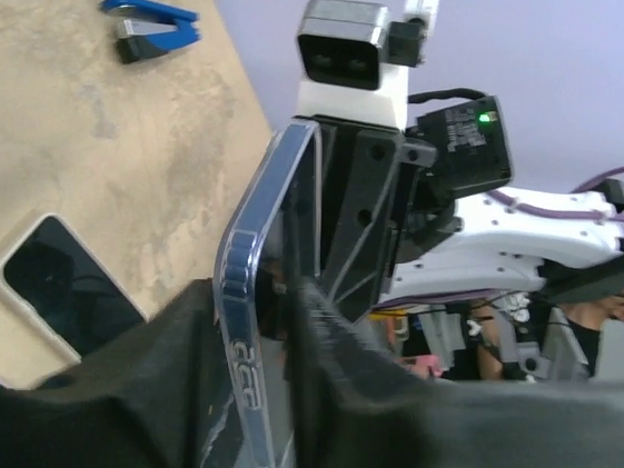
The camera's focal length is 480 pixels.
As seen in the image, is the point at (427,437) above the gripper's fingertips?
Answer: no
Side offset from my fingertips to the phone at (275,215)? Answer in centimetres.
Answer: right: 0.7
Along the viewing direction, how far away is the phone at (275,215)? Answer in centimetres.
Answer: 12.6
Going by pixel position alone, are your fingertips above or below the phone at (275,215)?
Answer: below
